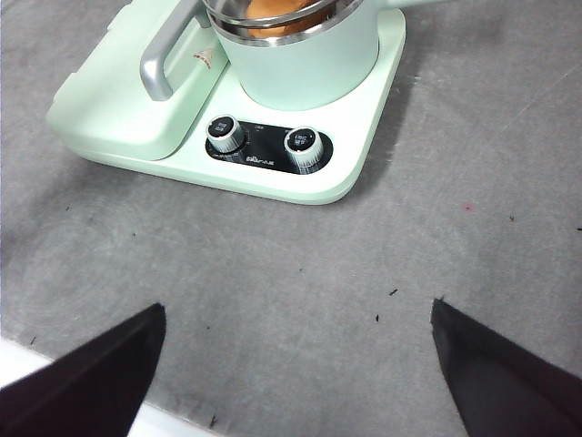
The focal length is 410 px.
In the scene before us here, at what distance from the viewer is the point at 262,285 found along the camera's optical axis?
388 millimetres

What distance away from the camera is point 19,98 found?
0.637 metres

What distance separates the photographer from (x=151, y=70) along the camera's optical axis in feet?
1.290

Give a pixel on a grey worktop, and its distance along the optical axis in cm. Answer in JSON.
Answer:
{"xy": [318, 274], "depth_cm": 38.0}

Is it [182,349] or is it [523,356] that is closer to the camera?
[523,356]

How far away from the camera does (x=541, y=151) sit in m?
0.388

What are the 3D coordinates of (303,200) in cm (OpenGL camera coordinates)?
(0.5, 1.5, -38.0)

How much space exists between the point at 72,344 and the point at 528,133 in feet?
1.615

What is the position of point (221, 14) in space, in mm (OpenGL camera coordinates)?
(-68, 180, -365)

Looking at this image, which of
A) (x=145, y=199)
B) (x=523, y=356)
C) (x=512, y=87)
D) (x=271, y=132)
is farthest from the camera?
(x=145, y=199)

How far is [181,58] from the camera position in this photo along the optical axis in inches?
16.55

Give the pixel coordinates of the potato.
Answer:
(274,12)

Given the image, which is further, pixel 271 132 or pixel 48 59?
pixel 48 59

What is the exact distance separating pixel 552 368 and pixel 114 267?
17.11 inches

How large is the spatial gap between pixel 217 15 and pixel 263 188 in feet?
0.520

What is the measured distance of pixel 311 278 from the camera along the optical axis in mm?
380

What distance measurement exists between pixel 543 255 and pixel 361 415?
0.650ft

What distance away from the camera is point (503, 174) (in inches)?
15.21

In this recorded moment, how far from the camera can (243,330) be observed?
371 millimetres
